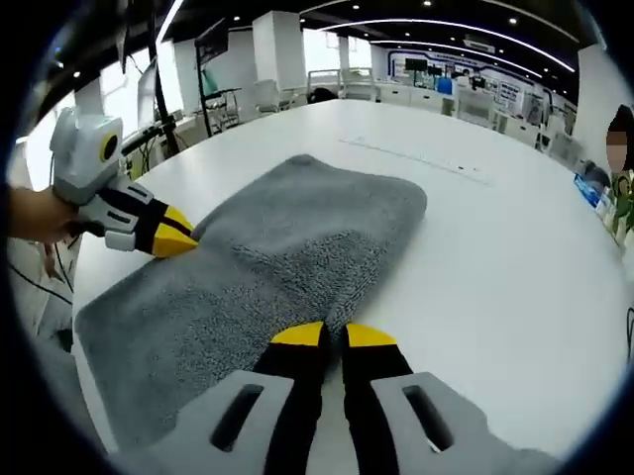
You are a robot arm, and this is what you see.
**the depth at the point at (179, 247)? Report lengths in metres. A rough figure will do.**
Close to 0.16 metres.

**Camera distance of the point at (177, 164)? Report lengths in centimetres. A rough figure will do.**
Looks like 41 centimetres.

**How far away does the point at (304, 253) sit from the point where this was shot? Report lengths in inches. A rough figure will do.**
About 5 inches.

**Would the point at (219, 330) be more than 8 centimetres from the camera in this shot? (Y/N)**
Y.

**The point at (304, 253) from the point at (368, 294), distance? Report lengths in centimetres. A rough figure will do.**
About 5 centimetres, straight-line.

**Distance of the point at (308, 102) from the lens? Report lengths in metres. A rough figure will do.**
2.29 metres or so.

